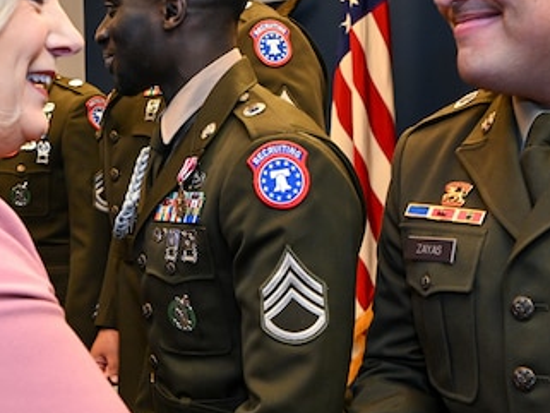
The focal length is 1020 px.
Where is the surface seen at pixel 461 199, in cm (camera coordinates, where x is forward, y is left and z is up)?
(139, -24, 1)

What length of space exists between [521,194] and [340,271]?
351 millimetres

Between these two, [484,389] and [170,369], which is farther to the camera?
[170,369]

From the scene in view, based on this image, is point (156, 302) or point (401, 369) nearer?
point (401, 369)

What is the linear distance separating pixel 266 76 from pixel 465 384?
65.0 inches

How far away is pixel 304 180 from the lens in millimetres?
1612

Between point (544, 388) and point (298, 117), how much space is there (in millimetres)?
730

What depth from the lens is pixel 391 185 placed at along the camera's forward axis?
1.56 metres

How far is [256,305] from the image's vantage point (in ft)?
5.14

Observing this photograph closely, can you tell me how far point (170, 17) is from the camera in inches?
75.1

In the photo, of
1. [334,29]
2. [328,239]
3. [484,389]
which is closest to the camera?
[484,389]

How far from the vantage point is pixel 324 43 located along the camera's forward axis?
531 centimetres

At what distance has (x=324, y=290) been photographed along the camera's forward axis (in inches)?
61.4

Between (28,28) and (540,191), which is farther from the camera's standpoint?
(540,191)

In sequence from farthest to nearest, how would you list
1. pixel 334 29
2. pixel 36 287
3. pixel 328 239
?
pixel 334 29, pixel 328 239, pixel 36 287

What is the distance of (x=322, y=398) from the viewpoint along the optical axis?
155 centimetres

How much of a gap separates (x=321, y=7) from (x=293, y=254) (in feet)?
12.7

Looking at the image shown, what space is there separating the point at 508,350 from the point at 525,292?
0.24 feet

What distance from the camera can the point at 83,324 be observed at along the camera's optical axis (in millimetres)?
2856

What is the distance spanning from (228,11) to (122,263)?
2.22 feet

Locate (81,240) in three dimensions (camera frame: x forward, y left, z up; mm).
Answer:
(2952, 569, -101)

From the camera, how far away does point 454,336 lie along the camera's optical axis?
53.0 inches

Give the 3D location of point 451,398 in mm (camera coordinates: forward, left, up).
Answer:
(1360, -226, -249)
